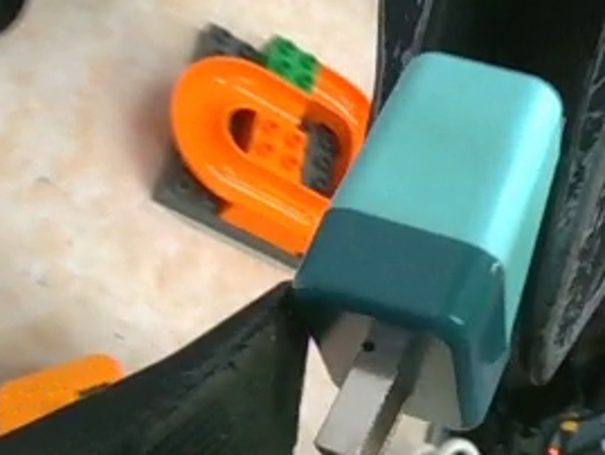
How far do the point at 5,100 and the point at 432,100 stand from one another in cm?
39.2

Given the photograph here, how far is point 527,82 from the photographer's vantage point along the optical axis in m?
0.15

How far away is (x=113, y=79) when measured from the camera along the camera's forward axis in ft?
1.80

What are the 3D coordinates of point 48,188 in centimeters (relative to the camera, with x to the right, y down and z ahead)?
(-11.5, -2.0, 49.9)

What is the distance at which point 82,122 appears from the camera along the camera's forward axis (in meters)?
0.53

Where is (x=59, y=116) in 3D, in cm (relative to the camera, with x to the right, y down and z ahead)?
(-11.5, -5.6, 51.9)

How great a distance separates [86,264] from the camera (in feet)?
1.62

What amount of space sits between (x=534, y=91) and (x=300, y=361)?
54 mm

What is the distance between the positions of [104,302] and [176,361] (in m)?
0.38

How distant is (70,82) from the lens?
53.2cm

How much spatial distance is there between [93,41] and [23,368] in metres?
0.19

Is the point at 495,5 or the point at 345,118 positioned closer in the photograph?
the point at 495,5

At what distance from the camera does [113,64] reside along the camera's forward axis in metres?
0.55

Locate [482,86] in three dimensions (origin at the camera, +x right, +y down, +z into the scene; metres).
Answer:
(0.028, -0.022, 0.148)

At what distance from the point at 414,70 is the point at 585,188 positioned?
0.04 meters

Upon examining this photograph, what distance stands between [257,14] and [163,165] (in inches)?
5.78

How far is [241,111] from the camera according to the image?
0.56 meters

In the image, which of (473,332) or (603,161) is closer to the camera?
(473,332)

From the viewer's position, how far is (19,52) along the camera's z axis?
0.52m

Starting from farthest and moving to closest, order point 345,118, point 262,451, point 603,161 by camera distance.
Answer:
1. point 345,118
2. point 603,161
3. point 262,451

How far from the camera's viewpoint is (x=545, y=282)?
16.3 cm

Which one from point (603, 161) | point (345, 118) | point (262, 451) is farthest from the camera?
point (345, 118)

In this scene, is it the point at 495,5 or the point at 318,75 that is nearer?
the point at 495,5
